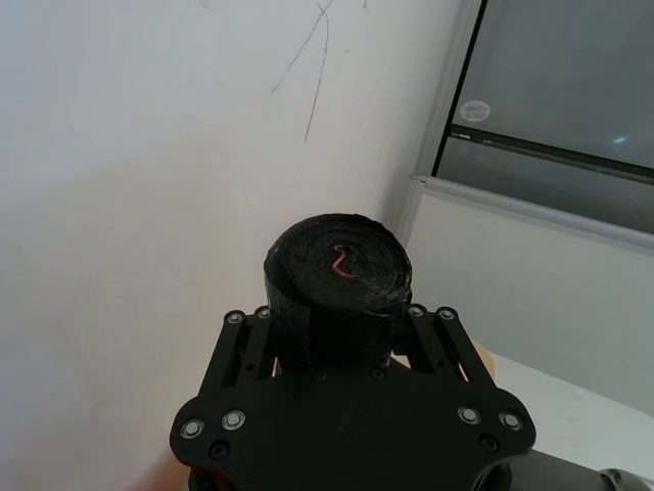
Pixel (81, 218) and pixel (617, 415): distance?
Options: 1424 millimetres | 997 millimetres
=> 997 millimetres
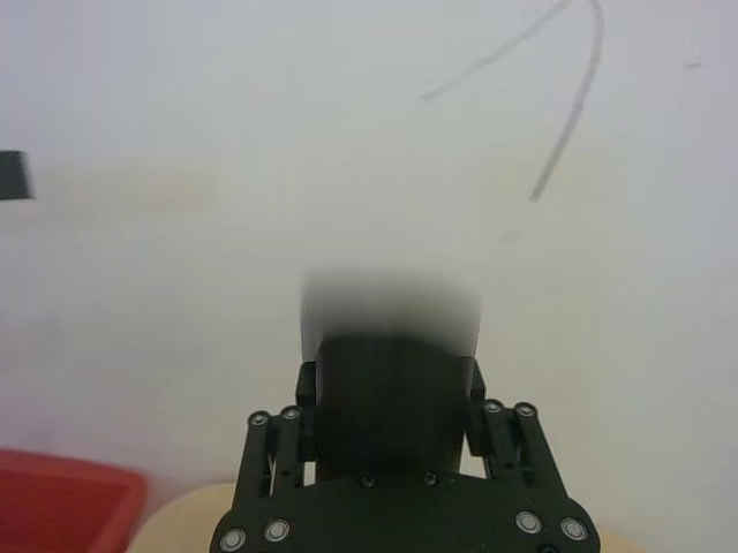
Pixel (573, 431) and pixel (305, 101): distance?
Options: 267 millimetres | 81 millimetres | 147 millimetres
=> 267 millimetres
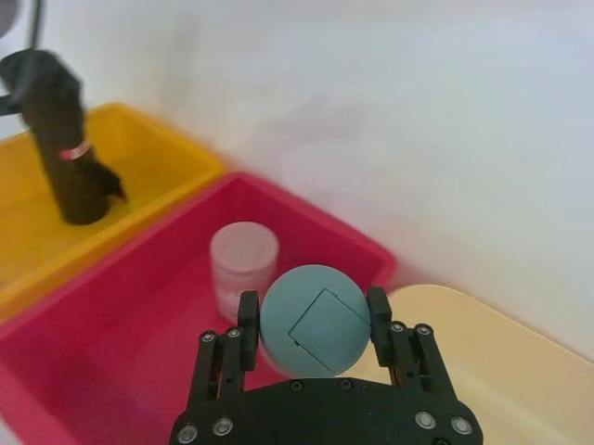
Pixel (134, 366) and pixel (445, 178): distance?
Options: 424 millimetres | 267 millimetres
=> 267 millimetres
